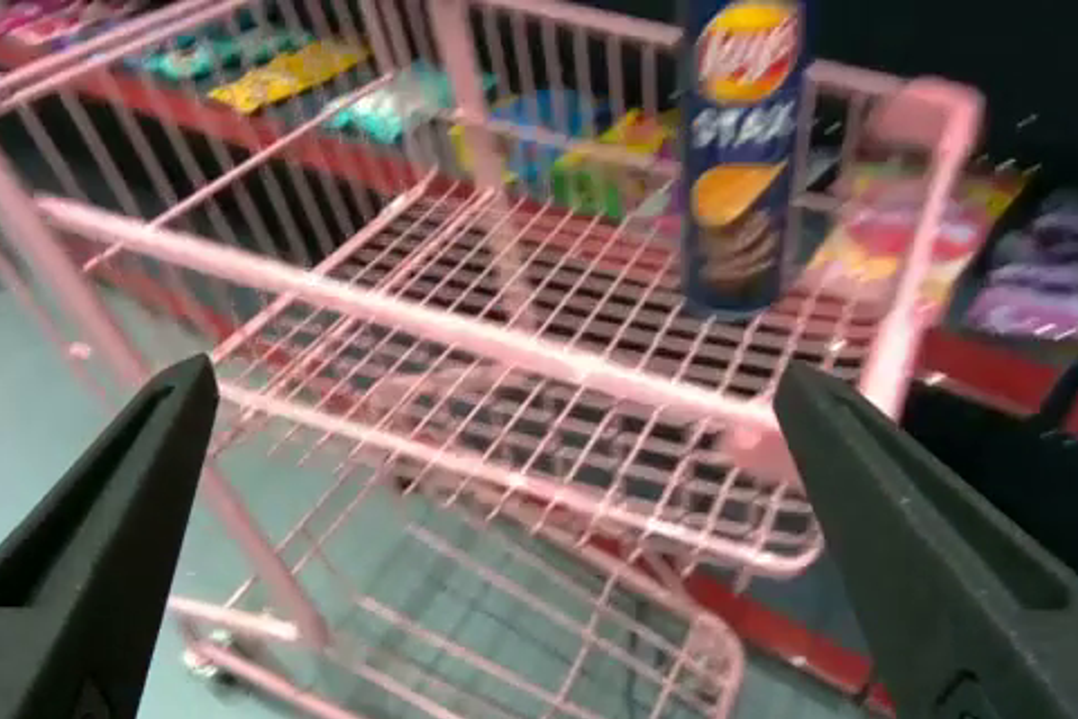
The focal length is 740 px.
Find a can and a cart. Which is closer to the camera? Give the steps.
Can: at (742, 156), depth ≈ 38.8 cm
Cart: at (470, 338), depth ≈ 28.1 cm
Compare the depths: 28.1 < 38.8
Answer: cart
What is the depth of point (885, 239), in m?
0.622
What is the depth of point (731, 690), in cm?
76.5
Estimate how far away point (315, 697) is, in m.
0.817
